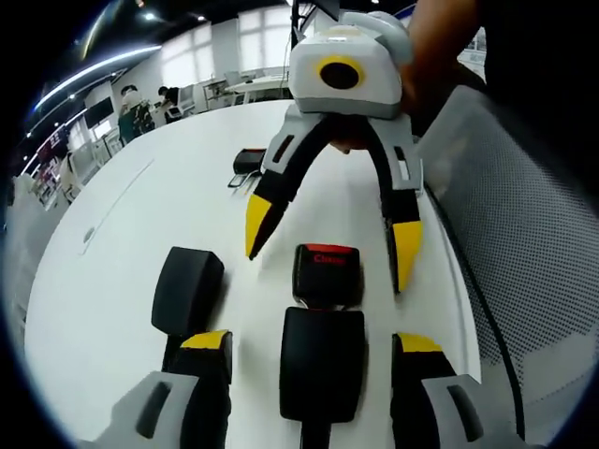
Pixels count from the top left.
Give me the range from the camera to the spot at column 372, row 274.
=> 0.165 m.
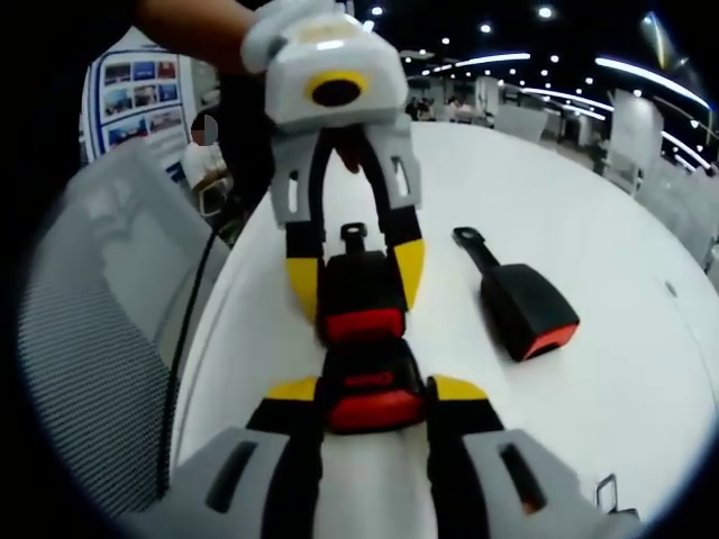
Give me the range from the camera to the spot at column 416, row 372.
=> 0.109 m.
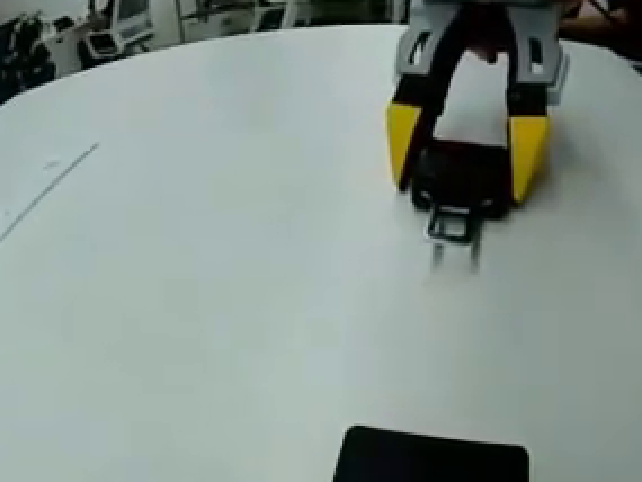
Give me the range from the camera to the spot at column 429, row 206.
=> 0.240 m.
